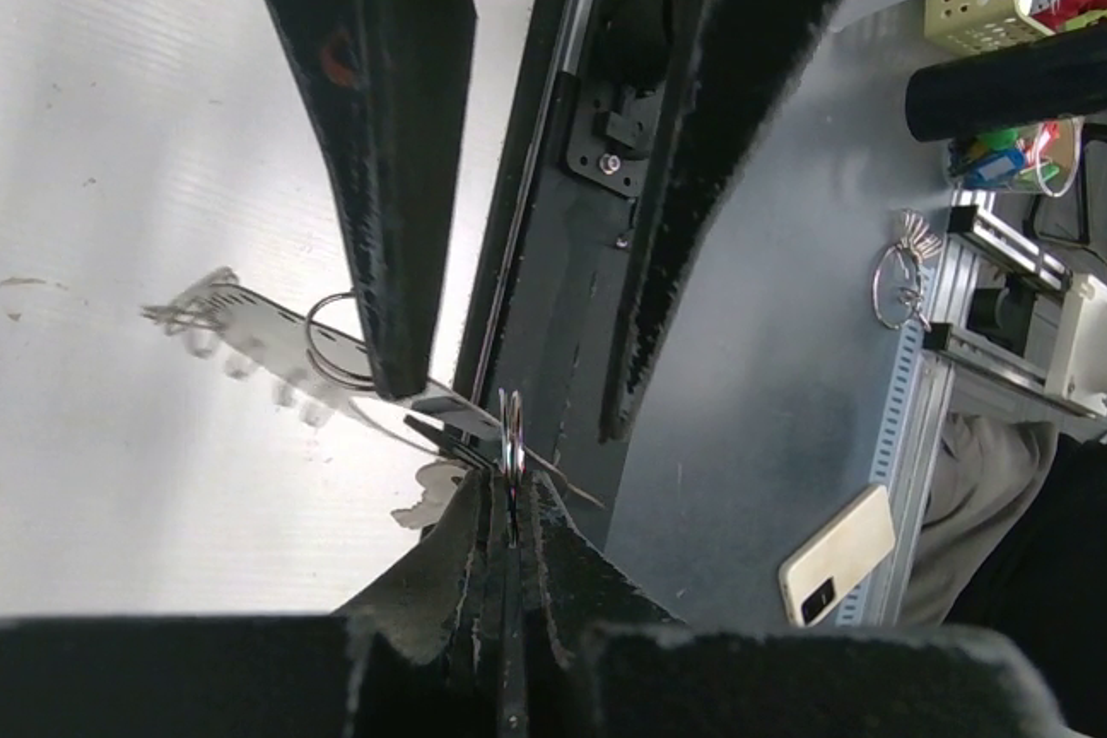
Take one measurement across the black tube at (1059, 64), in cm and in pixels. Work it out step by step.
True size ≈ 6.7 cm
Opposite edges: (1053, 36), (1071, 114)
Apparent size = √((1071 − 1053)² + (114 − 36)²) = 80 px
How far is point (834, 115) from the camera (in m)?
0.643
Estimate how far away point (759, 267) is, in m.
0.614
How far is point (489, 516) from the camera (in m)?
0.114
